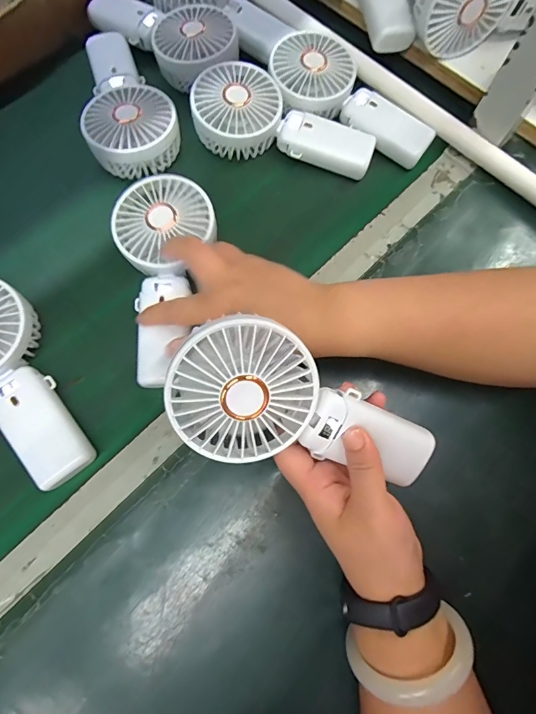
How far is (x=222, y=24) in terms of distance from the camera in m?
0.404

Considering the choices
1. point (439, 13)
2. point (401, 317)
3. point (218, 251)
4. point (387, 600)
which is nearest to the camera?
point (387, 600)

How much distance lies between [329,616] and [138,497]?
0.166m

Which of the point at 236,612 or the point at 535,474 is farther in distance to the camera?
the point at 535,474

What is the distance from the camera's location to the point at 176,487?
303 millimetres

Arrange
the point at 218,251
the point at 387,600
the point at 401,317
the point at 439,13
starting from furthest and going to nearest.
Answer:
the point at 439,13 → the point at 218,251 → the point at 401,317 → the point at 387,600

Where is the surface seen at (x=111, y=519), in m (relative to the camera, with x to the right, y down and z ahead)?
(-0.119, 0.124, 0.299)

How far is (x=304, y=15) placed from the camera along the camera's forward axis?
42.5 centimetres

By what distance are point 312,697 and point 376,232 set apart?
0.379 metres

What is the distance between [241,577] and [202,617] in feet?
0.125

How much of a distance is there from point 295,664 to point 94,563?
16.0 cm

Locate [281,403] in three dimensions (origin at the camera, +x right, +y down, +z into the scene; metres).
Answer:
(0.008, 0.027, 0.231)

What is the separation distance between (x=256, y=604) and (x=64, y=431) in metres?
0.194

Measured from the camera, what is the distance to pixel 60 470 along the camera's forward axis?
0.297 metres

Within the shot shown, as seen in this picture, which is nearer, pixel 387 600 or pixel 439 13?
pixel 387 600

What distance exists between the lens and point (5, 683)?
0.263 m

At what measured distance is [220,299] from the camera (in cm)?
28.7

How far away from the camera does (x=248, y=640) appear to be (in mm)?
282

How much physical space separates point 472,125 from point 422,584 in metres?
0.409

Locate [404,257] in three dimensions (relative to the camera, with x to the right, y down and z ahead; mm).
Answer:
(127, -92, 366)

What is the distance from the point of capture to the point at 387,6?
397 mm

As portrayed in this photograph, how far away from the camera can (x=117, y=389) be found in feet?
1.113

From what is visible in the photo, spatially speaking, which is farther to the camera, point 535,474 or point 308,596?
point 535,474
